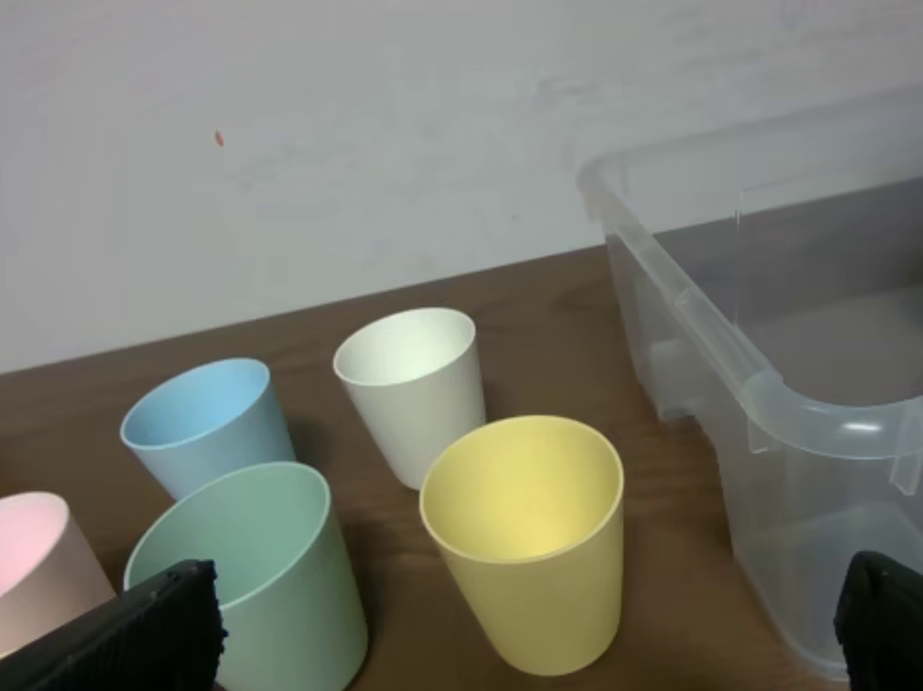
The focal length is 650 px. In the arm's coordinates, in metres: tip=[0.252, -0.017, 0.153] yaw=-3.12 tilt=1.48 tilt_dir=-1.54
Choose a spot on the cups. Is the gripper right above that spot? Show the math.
Cups: at (522, 630)
Where the gripper would land: below the image
Offset right in the image ≈ -0.018 m
Offset up in the image ≈ 0.087 m
Image right, in the arm's axes = (cos(yaw), sin(yaw)) = (cos(-3.12), sin(-3.12)) = (-1.000, -0.022)
Image up, in the arm's axes = (-sin(yaw), cos(yaw)) = (0.022, -1.000)
Move = offset right · image right + offset up · image up = -0.018 · (-1.000, -0.022) + 0.087 · (0.022, -1.000) = (0.020, -0.087) m
Target = tip + move = (0.252, -0.017) + (0.020, -0.087) = (0.272, -0.104) m
Length of the move = √(0.020² + (-0.087)²) = 0.089 m
Lined up (within 0.02 m)? 0.089 ≥ 0.02, so no
